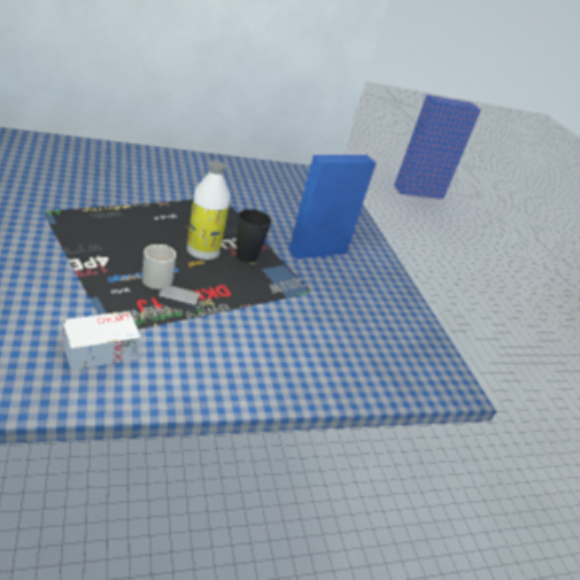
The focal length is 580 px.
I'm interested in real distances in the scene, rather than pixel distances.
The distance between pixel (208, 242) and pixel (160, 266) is 14.1 cm.
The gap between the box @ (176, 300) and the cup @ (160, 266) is 1.5 cm.
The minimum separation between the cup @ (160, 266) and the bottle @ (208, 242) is 8.5 cm.
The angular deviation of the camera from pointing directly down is 55°.
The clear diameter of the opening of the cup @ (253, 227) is 6.3 cm.
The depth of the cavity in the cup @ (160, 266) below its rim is 5.1 cm.
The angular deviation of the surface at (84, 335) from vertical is 89°.
